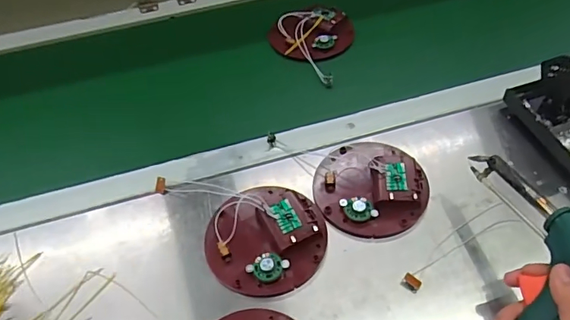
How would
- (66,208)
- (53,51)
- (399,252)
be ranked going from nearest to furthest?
(399,252), (66,208), (53,51)

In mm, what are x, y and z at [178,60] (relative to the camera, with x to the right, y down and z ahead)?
(-262, -246, 1182)

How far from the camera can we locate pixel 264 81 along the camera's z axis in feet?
4.048

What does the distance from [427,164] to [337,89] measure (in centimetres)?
72.2

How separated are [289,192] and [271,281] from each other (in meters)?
0.097

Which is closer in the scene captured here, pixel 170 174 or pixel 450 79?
pixel 170 174

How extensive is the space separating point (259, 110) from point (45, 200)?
76.5cm

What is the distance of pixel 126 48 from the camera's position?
1101 mm

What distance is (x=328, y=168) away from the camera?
1.788ft

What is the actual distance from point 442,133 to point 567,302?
264mm

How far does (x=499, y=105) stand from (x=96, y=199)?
1.639 feet

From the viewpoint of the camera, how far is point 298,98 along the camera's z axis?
124.6cm

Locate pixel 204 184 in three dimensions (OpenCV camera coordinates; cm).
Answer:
(-9.0, 2.8, 53.6)

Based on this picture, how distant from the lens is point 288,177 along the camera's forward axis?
0.543 metres

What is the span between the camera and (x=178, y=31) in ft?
3.785

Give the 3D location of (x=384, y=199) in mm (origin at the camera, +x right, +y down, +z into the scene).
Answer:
(103, 41, 490)

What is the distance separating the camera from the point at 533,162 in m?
0.570

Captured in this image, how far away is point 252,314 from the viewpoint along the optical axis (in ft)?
1.430

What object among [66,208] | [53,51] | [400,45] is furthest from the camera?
[400,45]

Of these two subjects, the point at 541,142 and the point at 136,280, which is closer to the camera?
the point at 136,280

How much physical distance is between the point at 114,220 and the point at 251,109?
2.505 feet

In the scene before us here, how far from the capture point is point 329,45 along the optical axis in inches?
27.12

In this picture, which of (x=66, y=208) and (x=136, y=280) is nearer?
(x=136, y=280)
